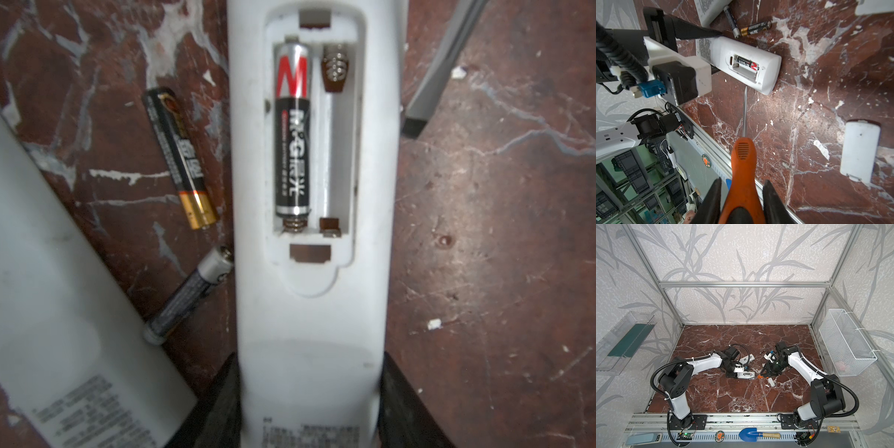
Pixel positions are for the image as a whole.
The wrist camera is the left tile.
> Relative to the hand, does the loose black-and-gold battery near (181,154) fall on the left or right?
Left.
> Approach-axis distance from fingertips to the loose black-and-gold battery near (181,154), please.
0.020 m.
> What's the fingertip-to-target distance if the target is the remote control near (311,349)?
0.024 m.
